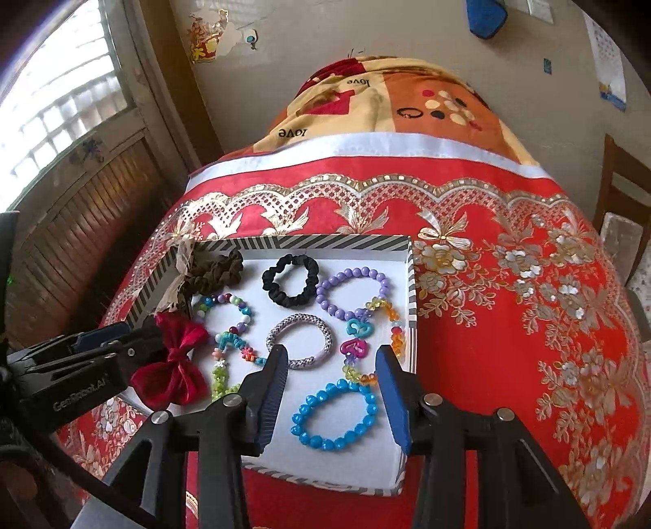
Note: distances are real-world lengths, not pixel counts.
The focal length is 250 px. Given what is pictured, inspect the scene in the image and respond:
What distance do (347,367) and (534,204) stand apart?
0.357 m

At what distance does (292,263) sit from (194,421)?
22.8cm

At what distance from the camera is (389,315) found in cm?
22.2

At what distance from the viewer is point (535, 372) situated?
0.523 feet

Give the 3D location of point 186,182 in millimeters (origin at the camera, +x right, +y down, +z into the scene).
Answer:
(-429, -322, 629)

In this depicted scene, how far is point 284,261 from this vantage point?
0.278 metres

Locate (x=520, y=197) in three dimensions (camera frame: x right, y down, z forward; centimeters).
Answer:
(28.4, -13.4, 27.1)

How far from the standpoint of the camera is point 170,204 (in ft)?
1.938

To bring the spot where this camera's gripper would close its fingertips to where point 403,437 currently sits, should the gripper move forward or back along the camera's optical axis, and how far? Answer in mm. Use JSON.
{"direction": "back", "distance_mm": 60}

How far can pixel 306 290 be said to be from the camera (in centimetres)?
25.2

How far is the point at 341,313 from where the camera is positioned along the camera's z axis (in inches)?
9.09

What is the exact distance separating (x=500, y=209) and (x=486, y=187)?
37mm

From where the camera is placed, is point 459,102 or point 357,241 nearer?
point 357,241

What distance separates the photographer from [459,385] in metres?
0.175

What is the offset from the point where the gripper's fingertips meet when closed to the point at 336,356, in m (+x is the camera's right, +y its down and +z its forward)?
(0.006, 0.022, 0.082)

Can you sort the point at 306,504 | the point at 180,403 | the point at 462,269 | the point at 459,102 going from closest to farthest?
the point at 306,504
the point at 180,403
the point at 462,269
the point at 459,102

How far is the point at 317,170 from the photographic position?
34.6 centimetres

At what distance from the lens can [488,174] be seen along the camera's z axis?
28.6 cm

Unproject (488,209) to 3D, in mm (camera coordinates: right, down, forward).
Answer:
(217, -107, 276)

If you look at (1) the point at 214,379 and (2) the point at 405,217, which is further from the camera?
(2) the point at 405,217

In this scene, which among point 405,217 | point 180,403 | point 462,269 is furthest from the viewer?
point 405,217

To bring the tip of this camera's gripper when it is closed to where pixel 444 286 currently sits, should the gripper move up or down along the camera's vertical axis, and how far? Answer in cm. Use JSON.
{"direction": "up", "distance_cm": 3.9}

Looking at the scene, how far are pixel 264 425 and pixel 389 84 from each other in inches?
24.86

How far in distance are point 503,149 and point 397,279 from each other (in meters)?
0.341

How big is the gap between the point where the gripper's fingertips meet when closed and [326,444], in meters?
0.083

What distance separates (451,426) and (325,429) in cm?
13.5

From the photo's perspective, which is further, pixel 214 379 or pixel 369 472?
pixel 214 379
